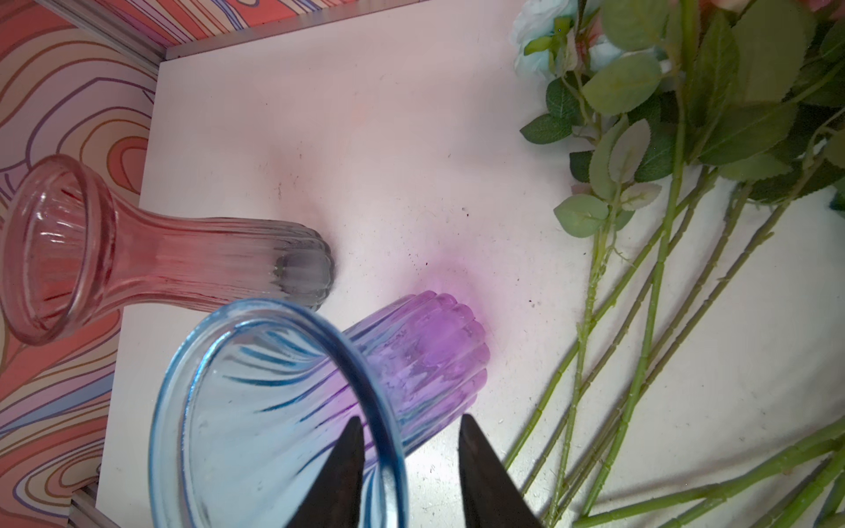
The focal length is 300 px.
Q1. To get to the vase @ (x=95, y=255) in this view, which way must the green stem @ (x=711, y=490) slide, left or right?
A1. left

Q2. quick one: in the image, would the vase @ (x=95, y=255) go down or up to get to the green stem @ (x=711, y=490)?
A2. down

